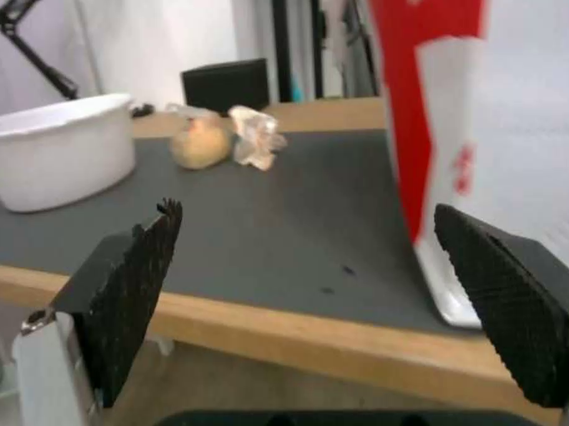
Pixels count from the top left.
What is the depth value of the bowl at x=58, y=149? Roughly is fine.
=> That's 16 inches.
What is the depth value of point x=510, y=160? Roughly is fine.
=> That's 6 inches.
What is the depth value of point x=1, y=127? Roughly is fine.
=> That's 19 inches.
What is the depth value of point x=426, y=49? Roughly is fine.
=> That's 7 inches.
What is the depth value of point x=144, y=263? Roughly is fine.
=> That's 4 inches.
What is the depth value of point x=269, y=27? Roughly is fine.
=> That's 42 inches.
